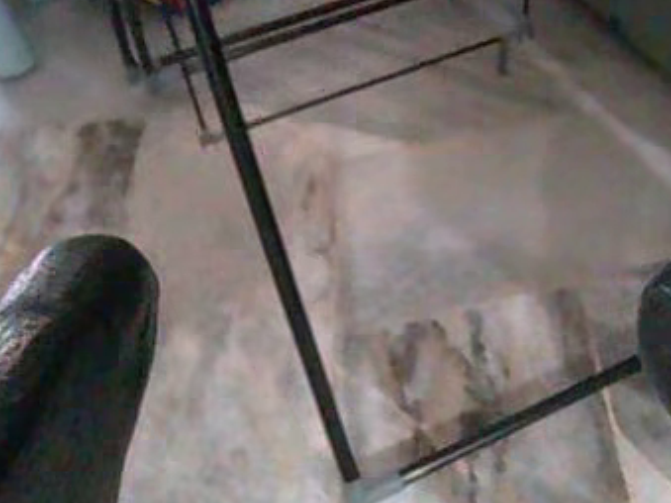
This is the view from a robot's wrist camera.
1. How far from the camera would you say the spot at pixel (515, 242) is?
Around 98.4 cm.
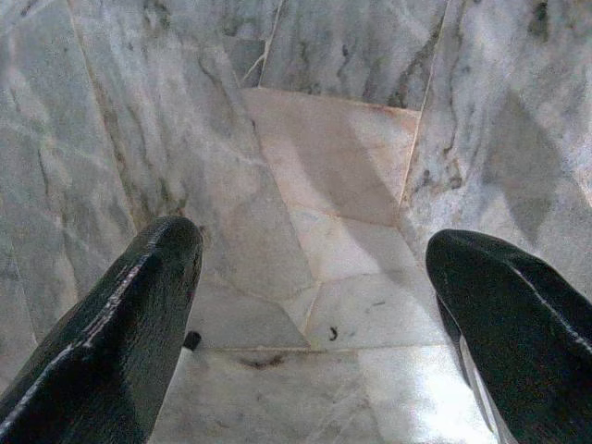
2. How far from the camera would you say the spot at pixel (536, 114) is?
Around 59.5 cm.
